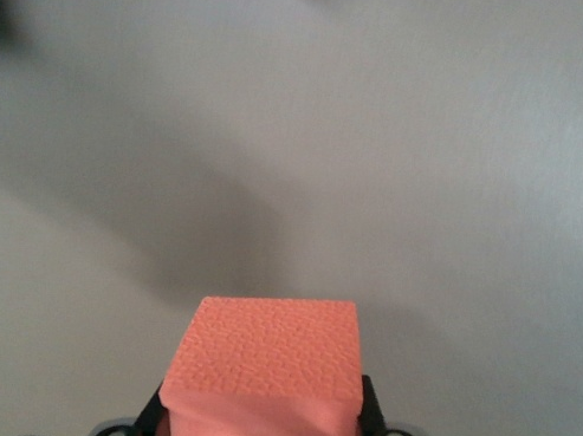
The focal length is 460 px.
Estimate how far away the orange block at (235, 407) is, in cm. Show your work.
Real size ≈ 5.6 cm
Endpoints: (166, 407), (360, 407)
Apparent size = 360 - 166 = 194 px
Distance = focal length × real size / apparent size = 460 × 5.6 / 194 = 13.3 cm
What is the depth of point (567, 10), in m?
0.198
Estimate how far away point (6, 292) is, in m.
0.286
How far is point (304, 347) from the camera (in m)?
0.152
